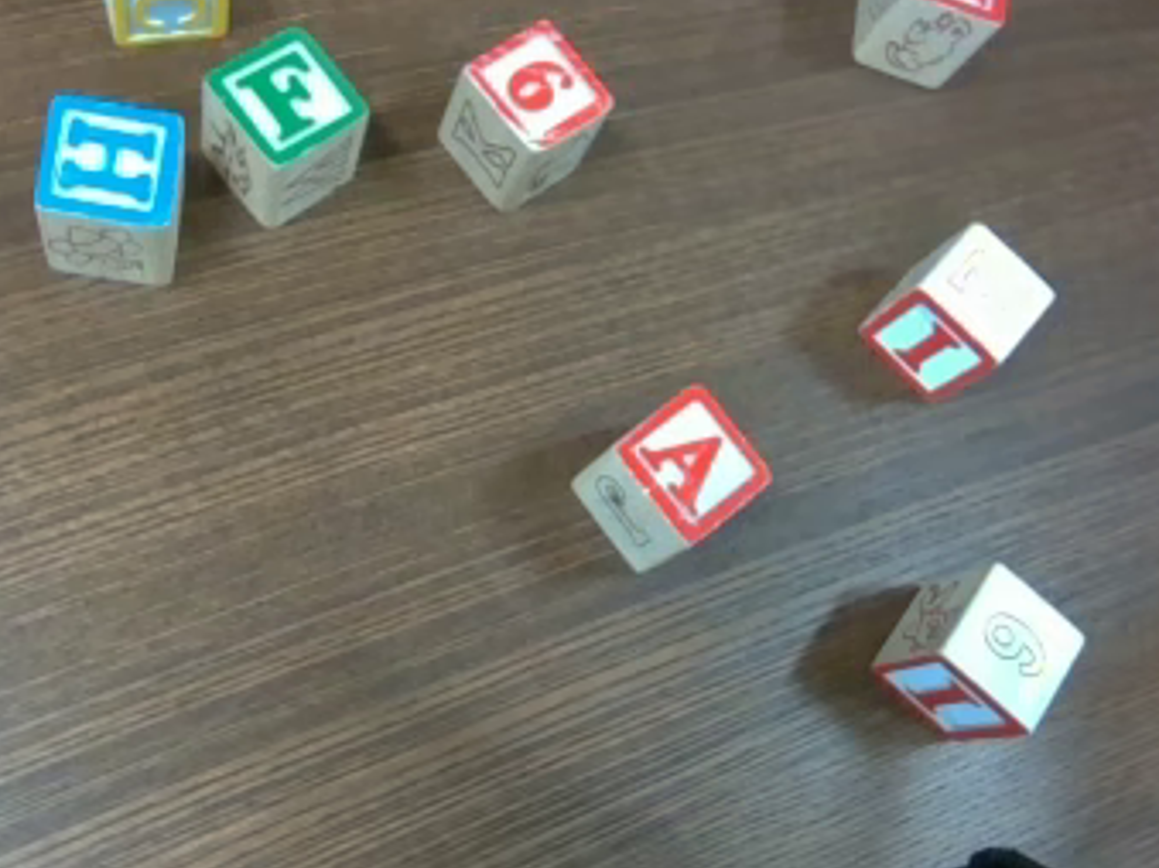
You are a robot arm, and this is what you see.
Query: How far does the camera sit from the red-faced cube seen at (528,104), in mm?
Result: 272
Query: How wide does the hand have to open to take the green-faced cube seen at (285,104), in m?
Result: 0.037
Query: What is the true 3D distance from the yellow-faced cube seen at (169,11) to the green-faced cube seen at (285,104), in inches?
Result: 2.0
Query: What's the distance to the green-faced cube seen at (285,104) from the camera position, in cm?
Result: 25.8
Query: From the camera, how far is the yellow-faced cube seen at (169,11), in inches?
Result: 11.0
